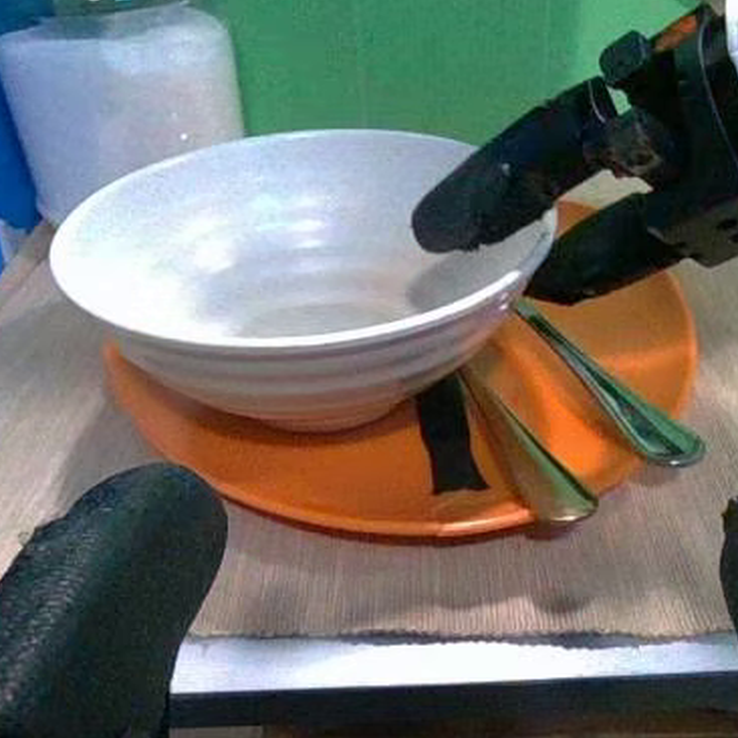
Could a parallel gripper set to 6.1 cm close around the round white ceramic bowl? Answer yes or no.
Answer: no
